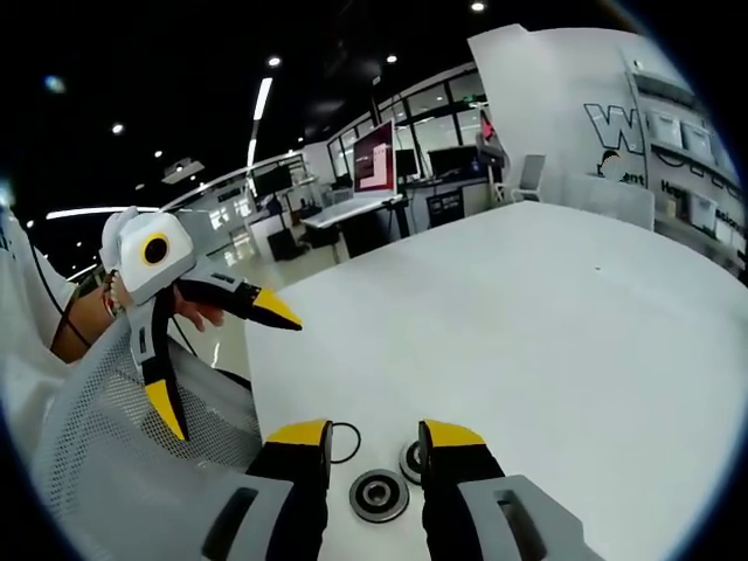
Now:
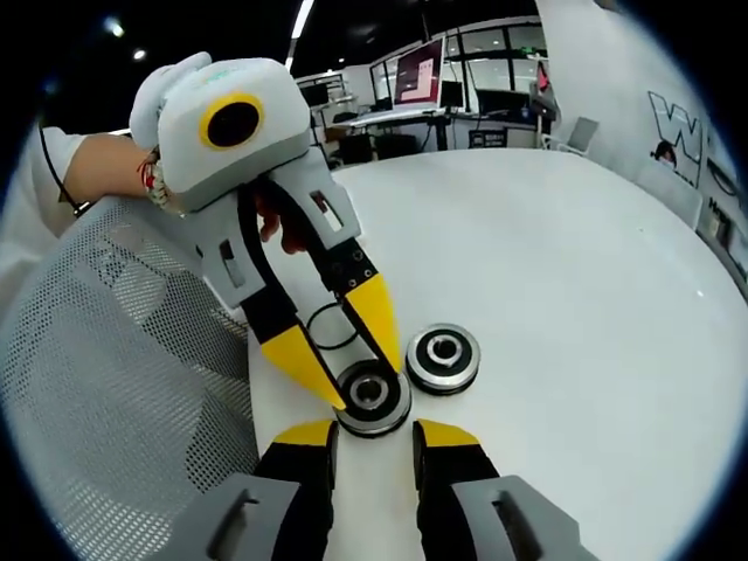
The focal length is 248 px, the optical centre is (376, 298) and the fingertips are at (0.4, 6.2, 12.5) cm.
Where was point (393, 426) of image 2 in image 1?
[398, 513]
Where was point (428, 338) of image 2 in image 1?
[413, 447]
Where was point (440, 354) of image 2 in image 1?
[422, 457]
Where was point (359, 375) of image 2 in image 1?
[367, 482]
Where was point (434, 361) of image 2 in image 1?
[419, 464]
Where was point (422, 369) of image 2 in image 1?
[412, 471]
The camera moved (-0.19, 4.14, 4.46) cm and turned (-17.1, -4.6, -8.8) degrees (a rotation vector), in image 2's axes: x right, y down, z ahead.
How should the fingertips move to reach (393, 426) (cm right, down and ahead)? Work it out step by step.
In image 1: (398, 513)
Lens distortion: too large to triangulate
Depth by eye ≈ 11.7 cm
Right of the camera ≈ 0.9 cm
Down from the camera ≈ 6.7 cm
From the fingertips = (right, down, depth) - fingertips = (0.9, 6.7, 11.7) - (0.4, 6.2, 12.5) = (0.5, 0.5, -0.8) cm
Would closing now pinch that exact spot? yes
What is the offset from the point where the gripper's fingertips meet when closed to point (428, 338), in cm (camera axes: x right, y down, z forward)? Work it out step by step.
In image 1: (413, 447)
Lens distortion: too large to triangulate
Depth by eye ≈ 14.5 cm
Right of the camera = (x - centre x) · depth / focal length = (428 - 376) · 14.5 / 248 = 3.0 cm
Down from the camera = (y - centre y) · depth / focal length = (338 - 298) · 14.5 / 248 = 2.3 cm
From the fingertips = (right, down, depth) - fingertips = (3.0, 2.3, 14.5) - (0.4, 6.2, 12.5) = (2.6, -3.9, 2.0) cm
Would closing now pinch that exact spot? no
